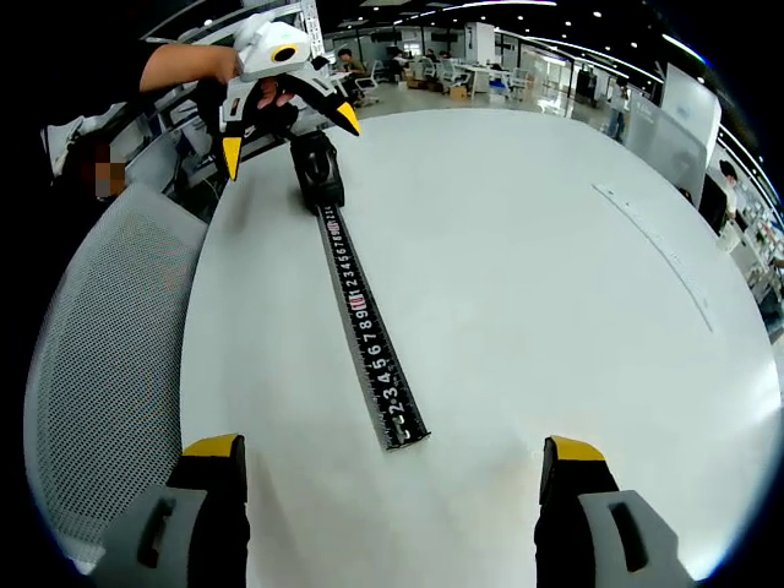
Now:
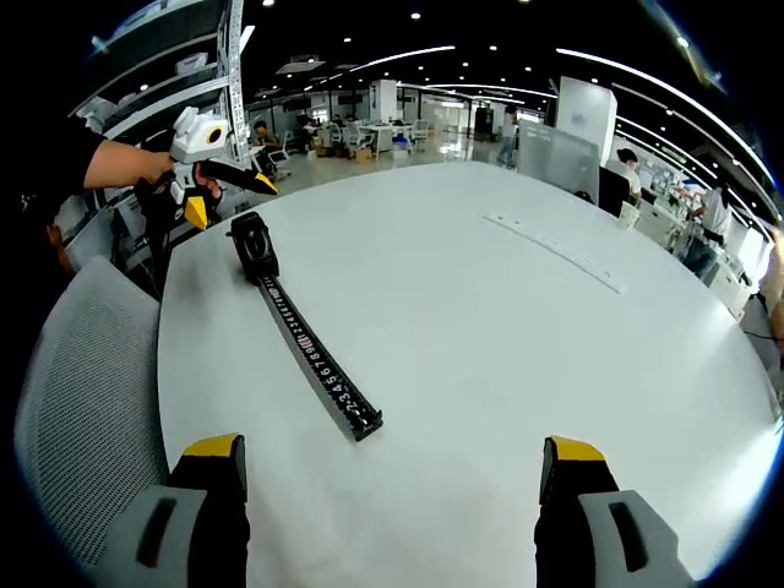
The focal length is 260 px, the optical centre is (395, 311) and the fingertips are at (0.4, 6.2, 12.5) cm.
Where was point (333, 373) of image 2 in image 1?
[384, 354]
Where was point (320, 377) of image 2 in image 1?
[365, 356]
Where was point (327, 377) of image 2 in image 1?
[375, 359]
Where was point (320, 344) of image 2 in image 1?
[375, 310]
